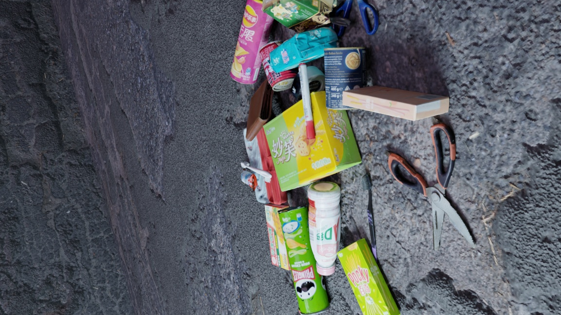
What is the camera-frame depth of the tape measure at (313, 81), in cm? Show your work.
Opposite edges: (291, 88), (324, 75)
Physical size parallel to the image plane ≈ 7.2 cm
Size in pixels = √((324 - 291)² + (88 - 75)²) = 35 px
Focal length ≈ 450 px
Distance = focal length · physical size / size in pixels = 450 · 7.2 / 35 = 92.6 cm
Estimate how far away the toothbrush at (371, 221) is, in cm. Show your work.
Opposite edges: (364, 173), (376, 259)
Physical size parallel to the image plane ≈ 16.7 cm
Size in pixels = √((376 - 364)² + (259 - 173)²) = 87 px
Distance = focal length · physical size / size in pixels = 450 · 16.7 / 87 = 86.4 cm
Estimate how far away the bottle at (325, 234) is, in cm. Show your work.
Opposite edges: (323, 181), (323, 275)
Physical size parallel to the image plane ≈ 19.7 cm
Size in pixels = 275 - 181 = 94 px
Distance = focal length · physical size / size in pixels = 450 · 19.7 / 94 = 94.3 cm
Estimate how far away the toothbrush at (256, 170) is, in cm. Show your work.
Opposite edges: (240, 163), (271, 177)
Physical size parallel to the image plane ≈ 8.3 cm
Size in pixels = √((271 - 240)² + (177 - 163)²) = 34 px
Distance = focal length · physical size / size in pixels = 450 · 8.3 / 34 = 109.9 cm
